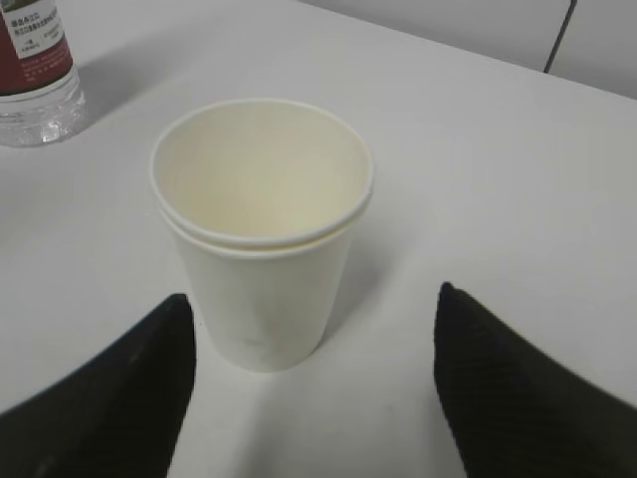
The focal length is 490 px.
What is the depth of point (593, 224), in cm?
26.5
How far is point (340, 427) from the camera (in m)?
0.174
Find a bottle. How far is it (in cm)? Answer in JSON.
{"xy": [43, 105], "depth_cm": 27.8}
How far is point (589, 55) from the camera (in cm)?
42.0
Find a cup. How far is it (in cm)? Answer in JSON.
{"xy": [260, 253], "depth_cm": 13.2}
